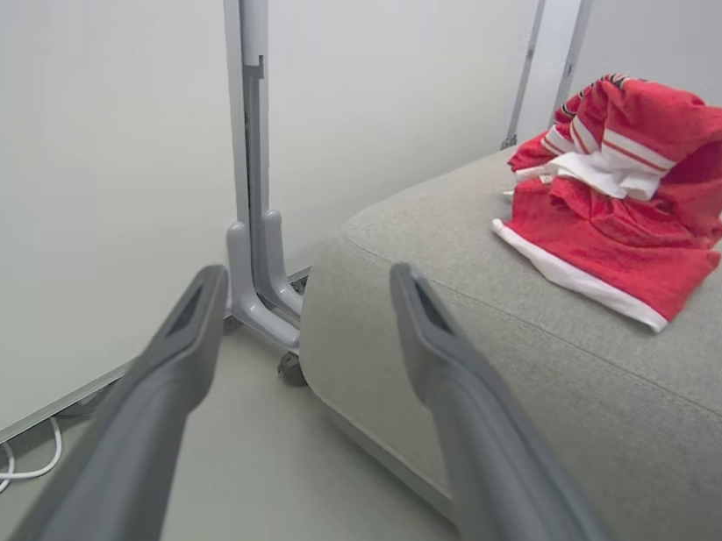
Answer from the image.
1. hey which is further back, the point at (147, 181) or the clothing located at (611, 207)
The point at (147, 181).
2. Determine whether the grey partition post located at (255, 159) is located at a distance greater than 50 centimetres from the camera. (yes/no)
Yes.
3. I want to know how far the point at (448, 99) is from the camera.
110.0 centimetres.
